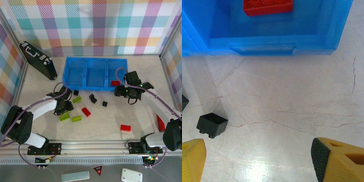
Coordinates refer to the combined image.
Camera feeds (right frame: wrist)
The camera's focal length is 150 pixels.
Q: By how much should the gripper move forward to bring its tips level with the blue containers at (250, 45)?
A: ~10.7 cm
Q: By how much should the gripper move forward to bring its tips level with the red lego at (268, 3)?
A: ~15.7 cm
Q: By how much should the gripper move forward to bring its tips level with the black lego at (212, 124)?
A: ~9.9 cm
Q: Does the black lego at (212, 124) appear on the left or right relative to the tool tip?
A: Left
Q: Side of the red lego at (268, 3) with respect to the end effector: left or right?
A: Right
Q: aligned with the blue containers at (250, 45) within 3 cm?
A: Nope
